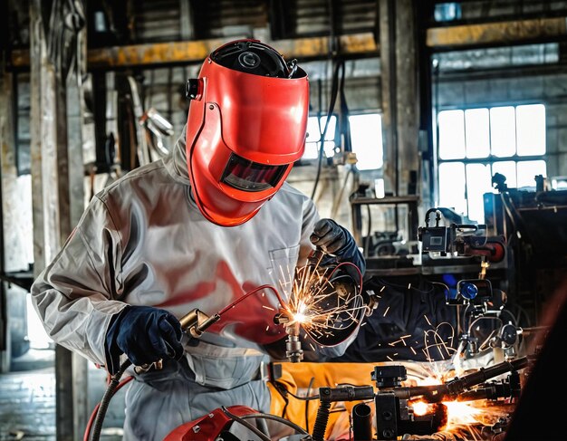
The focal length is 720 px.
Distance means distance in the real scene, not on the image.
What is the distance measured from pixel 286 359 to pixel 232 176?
2.26 feet

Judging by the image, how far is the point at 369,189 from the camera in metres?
7.52

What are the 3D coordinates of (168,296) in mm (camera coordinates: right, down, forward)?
(-350, 231, 2189)

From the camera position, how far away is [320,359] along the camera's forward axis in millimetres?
2854

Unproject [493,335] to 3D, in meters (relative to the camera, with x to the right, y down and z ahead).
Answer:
(0.78, 0.43, 2.69)

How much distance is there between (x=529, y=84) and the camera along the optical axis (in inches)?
379

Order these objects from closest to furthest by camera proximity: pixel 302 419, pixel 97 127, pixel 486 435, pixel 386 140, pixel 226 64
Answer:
pixel 486 435, pixel 226 64, pixel 302 419, pixel 386 140, pixel 97 127

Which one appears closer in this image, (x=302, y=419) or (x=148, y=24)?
(x=302, y=419)

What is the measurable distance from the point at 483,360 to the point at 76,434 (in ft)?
12.3

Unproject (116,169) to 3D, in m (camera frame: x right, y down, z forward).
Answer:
(-1.88, -0.57, 8.12)

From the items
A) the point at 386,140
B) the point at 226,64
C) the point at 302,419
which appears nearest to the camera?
the point at 226,64

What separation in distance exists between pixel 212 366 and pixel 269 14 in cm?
730

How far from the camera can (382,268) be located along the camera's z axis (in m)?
4.49

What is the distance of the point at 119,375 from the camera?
1.93 meters

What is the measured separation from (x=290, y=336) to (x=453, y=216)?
1565 millimetres

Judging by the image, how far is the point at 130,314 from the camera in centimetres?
188

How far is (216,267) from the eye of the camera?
2244mm

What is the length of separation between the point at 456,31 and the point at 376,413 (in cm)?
669

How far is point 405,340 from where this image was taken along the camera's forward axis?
141 inches

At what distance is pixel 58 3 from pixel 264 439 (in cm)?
493

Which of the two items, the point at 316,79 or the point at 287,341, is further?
the point at 316,79

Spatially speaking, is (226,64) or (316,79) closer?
(226,64)

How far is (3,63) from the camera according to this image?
32.9 ft
